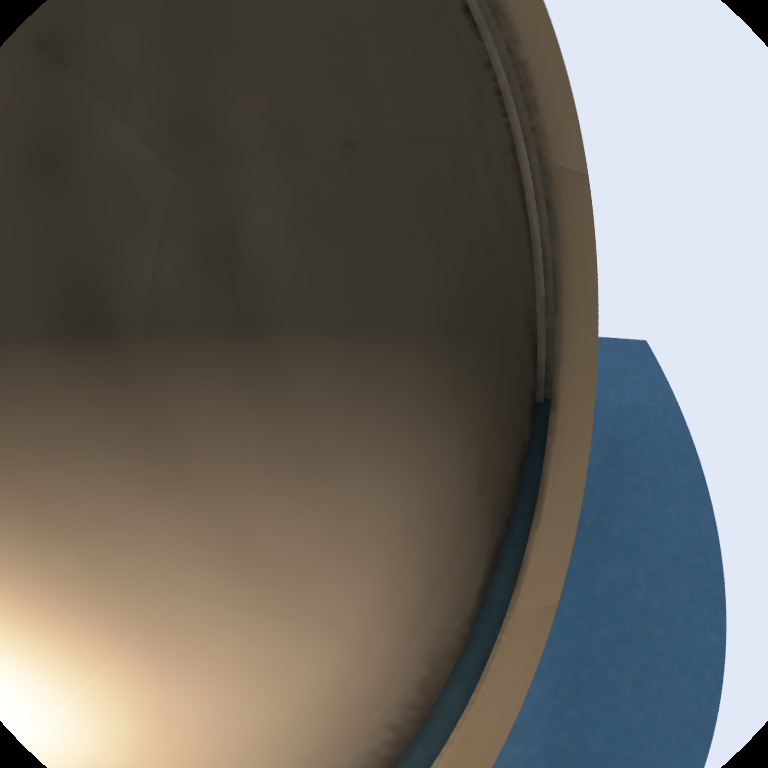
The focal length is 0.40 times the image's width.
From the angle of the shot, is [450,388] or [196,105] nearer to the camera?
[196,105]

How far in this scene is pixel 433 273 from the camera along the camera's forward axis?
0.800 feet

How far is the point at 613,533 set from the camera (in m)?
0.92

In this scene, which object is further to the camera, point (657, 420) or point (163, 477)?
point (657, 420)

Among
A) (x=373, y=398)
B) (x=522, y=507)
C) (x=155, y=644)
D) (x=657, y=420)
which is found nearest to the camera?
(x=155, y=644)

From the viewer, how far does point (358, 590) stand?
178 mm

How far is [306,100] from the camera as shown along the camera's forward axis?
105 millimetres

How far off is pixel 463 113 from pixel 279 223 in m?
0.45

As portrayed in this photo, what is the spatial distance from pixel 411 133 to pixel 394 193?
83 millimetres

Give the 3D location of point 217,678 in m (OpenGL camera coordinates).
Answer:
(-0.077, -0.135, -0.080)

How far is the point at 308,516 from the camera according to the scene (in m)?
0.14

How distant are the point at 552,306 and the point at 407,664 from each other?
1.73m

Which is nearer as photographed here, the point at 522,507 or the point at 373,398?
the point at 373,398

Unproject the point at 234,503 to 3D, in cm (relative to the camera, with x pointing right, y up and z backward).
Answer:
(-5.6, -4.5, -10.1)

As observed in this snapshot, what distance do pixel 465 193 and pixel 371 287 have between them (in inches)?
10.35

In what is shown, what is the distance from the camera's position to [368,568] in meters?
0.19

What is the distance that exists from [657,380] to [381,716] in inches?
96.78

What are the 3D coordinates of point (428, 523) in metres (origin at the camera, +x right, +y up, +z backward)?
(0.043, -0.136, -0.278)

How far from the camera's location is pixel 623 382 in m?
1.72

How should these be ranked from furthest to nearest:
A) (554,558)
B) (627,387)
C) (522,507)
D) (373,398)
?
(627,387) > (522,507) > (373,398) > (554,558)

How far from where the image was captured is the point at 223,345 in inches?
3.75

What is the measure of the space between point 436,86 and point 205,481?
44.1 centimetres

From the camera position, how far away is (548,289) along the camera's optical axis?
4.835 feet
